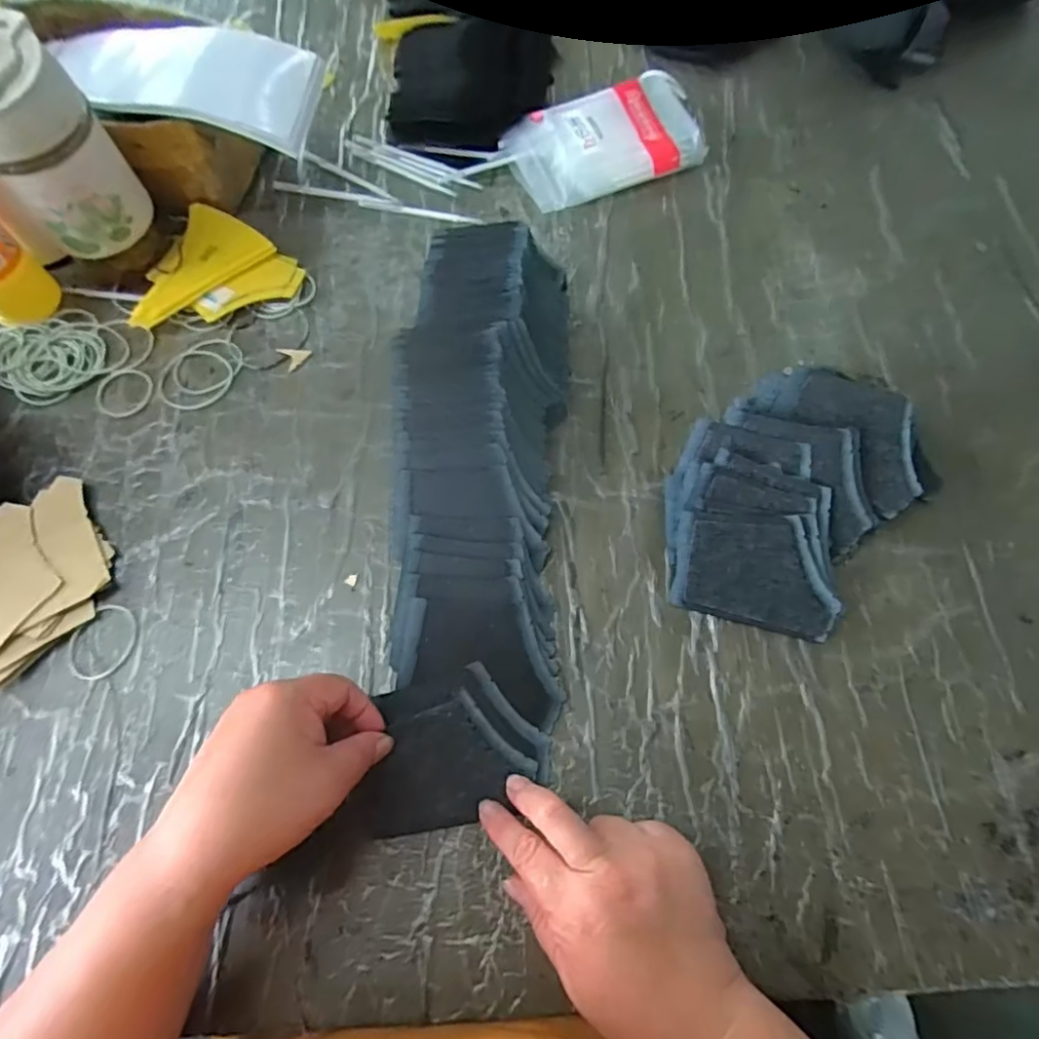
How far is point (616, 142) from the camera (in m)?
0.519
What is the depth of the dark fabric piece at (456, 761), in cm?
35.6
